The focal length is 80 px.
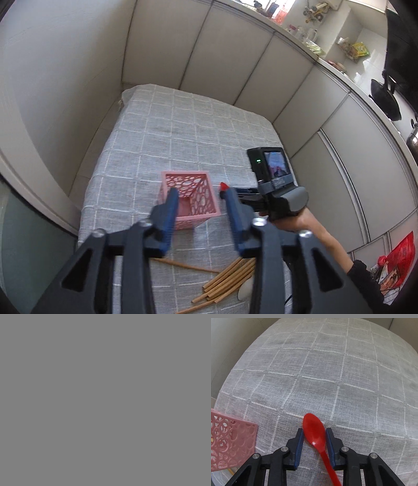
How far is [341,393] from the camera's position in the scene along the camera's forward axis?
0.12 meters

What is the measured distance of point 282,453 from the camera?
0.221ft

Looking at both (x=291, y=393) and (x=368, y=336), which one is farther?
(x=368, y=336)

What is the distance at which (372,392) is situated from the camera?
112 millimetres

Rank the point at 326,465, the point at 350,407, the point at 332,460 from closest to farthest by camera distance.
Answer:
the point at 332,460
the point at 326,465
the point at 350,407

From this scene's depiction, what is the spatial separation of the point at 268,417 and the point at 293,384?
0.06m

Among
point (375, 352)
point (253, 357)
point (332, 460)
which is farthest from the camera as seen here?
point (253, 357)

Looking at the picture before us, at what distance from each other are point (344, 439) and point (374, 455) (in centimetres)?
4.3

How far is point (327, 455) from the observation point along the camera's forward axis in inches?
3.61

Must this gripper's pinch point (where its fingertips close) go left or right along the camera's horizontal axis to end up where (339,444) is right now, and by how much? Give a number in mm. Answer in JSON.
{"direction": "right", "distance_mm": 24}

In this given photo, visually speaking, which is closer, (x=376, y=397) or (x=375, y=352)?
(x=376, y=397)

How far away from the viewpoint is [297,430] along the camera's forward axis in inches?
4.15

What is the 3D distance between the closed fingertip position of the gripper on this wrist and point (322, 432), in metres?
0.03

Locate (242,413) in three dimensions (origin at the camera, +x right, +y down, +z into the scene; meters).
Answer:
(-0.122, 0.015, 0.118)

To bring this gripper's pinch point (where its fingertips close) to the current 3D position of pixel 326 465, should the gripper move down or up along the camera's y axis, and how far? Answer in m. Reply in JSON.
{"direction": "down", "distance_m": 0.034}

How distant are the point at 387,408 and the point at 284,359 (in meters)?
0.18

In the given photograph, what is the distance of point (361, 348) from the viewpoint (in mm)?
136

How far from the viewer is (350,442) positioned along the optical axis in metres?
0.10

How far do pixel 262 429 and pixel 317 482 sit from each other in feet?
0.34

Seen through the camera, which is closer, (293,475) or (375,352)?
(293,475)

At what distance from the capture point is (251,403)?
0.397 feet

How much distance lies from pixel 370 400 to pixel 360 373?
4.5cm

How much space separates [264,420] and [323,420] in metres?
0.08

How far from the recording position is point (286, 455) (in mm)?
69

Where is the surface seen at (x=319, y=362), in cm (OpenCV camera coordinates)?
(0.7, -6.5, 13.1)

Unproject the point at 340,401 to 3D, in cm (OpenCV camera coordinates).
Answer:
(3.3, -0.4, 11.2)

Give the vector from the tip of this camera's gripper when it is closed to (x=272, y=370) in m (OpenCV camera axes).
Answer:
(-0.073, -0.094, 0.007)
